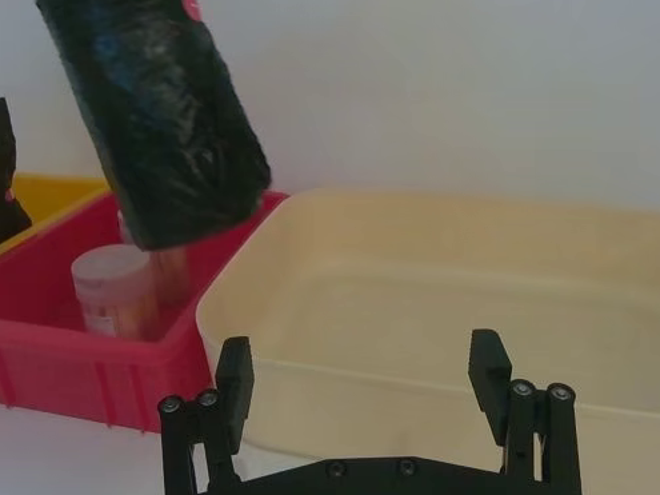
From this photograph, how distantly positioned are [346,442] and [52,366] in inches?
7.08

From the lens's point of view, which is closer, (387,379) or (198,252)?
(387,379)

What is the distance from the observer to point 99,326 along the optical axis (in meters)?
0.347

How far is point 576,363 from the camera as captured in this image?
1.264 ft

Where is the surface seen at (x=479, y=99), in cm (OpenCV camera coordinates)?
(13.9, -13.8, 48.3)

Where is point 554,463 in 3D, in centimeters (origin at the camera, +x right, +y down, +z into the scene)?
(5.3, 5.1, 12.4)

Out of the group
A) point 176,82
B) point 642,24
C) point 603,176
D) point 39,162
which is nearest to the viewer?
point 176,82

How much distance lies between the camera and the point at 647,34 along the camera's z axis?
1.421ft

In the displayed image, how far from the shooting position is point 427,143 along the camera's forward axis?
1.675ft

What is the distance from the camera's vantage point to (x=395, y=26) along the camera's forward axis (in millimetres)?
470

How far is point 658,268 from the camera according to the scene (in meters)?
0.449

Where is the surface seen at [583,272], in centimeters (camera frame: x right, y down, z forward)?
(22.9, 2.3, 47.1)

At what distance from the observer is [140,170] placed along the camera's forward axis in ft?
0.453

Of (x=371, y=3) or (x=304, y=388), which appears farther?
(x=371, y=3)

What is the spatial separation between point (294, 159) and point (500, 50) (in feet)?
0.737

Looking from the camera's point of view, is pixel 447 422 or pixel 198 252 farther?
pixel 198 252

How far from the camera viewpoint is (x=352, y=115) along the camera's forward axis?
0.513m

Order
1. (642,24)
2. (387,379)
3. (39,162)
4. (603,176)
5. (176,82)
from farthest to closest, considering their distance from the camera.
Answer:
(39,162) → (603,176) → (642,24) → (387,379) → (176,82)

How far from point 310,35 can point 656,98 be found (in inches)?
12.47

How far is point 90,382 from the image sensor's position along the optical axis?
316mm

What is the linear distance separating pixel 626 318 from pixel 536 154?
16.7 cm

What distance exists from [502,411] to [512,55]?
0.401 m

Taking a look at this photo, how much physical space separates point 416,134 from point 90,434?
37.1 centimetres
